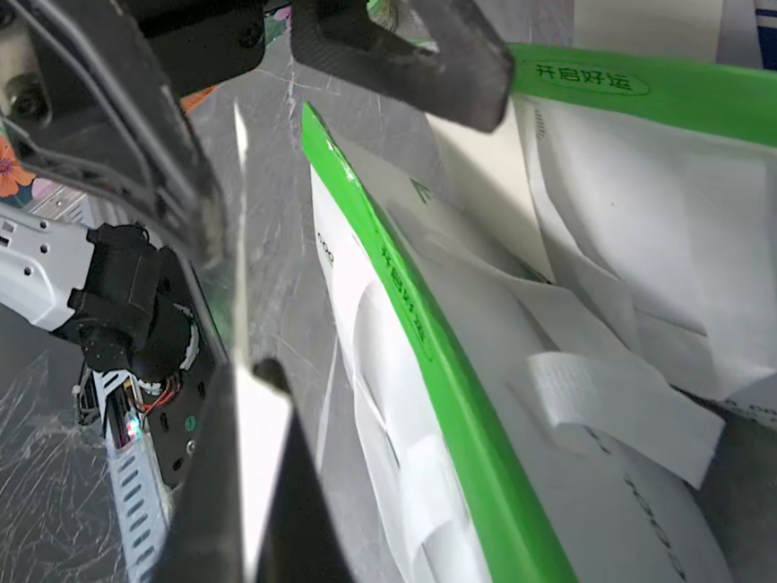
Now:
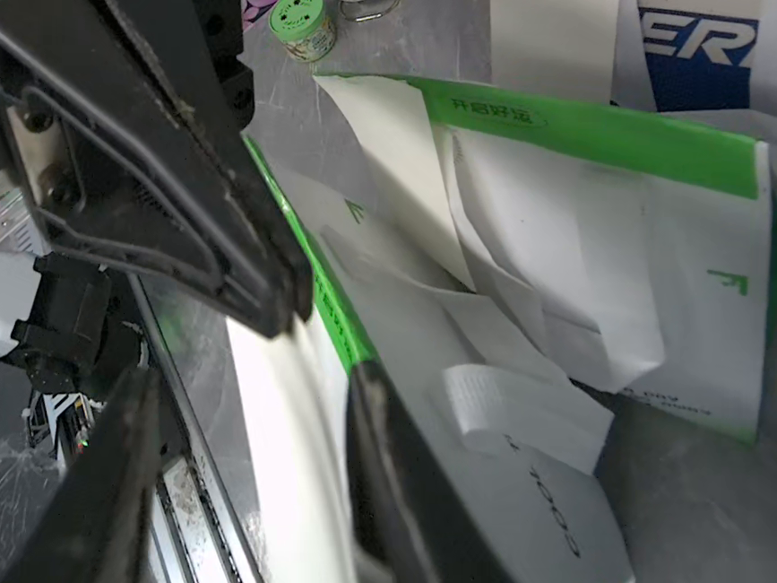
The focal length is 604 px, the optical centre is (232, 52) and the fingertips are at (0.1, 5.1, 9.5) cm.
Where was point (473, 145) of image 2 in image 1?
[559, 118]
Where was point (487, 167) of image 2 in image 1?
[576, 143]
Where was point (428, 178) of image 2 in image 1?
[506, 156]
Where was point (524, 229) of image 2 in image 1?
[617, 213]
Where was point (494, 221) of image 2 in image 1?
[581, 205]
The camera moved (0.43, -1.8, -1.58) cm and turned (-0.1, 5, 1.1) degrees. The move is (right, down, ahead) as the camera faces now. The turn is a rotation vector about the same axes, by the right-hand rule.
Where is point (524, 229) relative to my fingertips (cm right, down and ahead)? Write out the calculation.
Same point in image 1: (617, 213)
Lens distortion: small, but non-square pixels can throw off triangulation
Estimated depth ≈ 29.7 cm
Right of the camera ≈ 14.3 cm
Down from the camera ≈ 8.1 cm
From the fingertips = (right, down, depth) - fingertips = (14.3, 8.1, 29.7) - (0.1, 5.1, 9.5) = (14.2, 3.0, 20.2) cm
Between the fingers? no
